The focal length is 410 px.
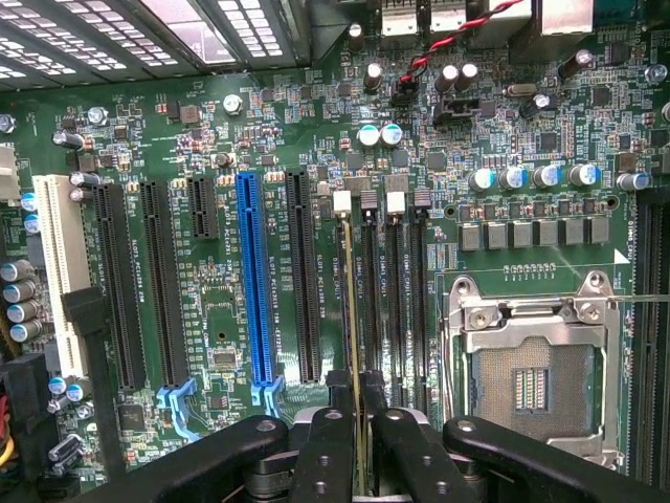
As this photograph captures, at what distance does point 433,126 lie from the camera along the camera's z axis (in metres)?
0.172

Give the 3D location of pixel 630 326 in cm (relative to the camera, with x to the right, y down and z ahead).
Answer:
(13.0, 3.1, 17.9)

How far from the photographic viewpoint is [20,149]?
18.0 cm

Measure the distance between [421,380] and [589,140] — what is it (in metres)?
0.124

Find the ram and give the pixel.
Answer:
[351, 315]

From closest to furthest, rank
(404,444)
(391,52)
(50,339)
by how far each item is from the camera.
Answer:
(404,444), (391,52), (50,339)

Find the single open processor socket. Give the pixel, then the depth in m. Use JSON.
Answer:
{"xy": [529, 378], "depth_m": 0.181}

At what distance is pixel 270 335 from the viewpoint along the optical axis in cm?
18.1

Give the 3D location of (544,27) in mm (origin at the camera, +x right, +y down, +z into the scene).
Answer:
(72, -78, 138)

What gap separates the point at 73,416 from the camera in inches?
7.70

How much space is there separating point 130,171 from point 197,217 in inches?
1.55

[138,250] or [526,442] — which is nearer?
[526,442]

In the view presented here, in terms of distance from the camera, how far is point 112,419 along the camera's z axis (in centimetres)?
18.8

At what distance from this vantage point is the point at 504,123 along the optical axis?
0.171 metres

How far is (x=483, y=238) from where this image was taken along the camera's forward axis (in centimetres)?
17.5

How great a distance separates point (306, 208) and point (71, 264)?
103 mm

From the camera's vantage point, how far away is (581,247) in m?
0.175

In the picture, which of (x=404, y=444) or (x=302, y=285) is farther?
(x=302, y=285)

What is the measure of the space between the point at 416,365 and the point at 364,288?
4.1 centimetres
